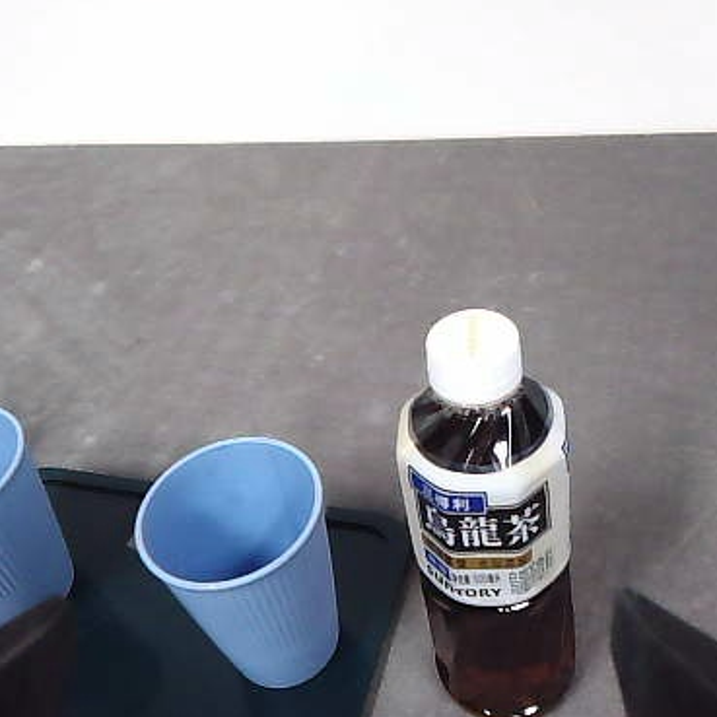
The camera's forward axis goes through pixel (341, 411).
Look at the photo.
Please report the offset of the bottle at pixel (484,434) from the fingertips as a signed x, y, z triple in inches along the camera axes x right, y down, z forward. Answer: (1.8, -0.9, 6.4)
